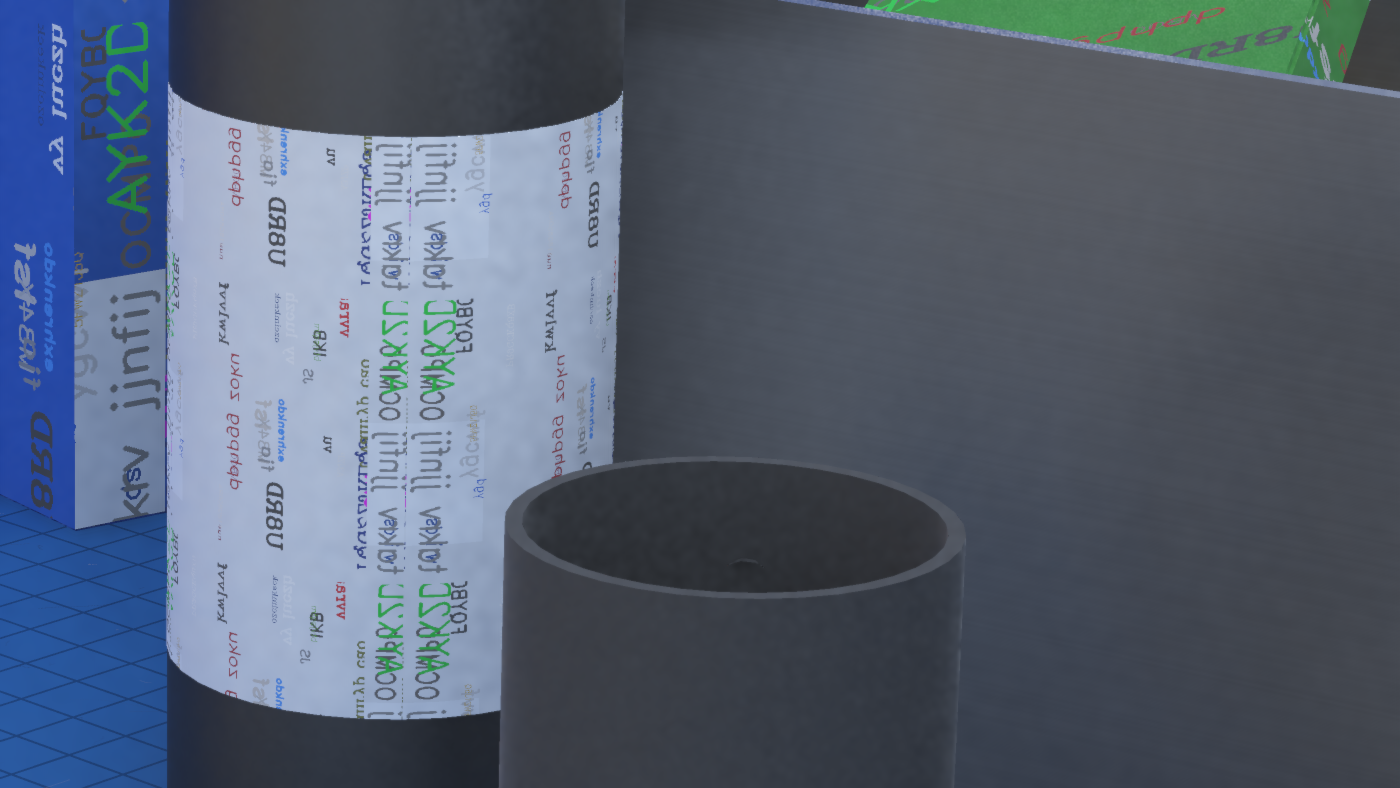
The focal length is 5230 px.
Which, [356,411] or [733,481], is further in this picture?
[356,411]

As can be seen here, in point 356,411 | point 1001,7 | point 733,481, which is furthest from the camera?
point 1001,7

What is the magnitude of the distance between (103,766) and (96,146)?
186 millimetres

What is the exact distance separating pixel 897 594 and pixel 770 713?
29 millimetres

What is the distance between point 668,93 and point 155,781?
0.179 meters

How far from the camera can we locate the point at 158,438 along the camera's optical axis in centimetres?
124.6

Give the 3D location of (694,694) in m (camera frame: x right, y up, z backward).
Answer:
(-0.001, -0.049, -0.856)

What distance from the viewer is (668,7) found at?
104.1cm

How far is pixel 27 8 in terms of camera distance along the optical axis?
1.217 m

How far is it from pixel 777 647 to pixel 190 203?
0.647 feet

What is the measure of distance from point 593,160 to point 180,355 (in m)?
0.089

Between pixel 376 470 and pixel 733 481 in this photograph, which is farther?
pixel 376 470

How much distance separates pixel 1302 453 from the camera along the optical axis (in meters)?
0.990

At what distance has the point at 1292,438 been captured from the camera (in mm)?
990

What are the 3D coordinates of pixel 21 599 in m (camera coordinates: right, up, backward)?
(-0.154, -0.047, -1.189)

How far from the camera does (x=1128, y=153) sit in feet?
3.263

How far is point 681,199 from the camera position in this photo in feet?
3.445

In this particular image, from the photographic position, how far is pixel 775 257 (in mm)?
1041

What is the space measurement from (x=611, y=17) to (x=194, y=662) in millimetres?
151

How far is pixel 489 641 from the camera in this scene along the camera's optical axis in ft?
3.300

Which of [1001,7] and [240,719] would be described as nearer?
[240,719]

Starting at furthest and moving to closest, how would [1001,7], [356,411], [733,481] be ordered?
[1001,7] > [356,411] > [733,481]

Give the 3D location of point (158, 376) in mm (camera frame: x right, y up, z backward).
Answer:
(-129, 4, -1241)
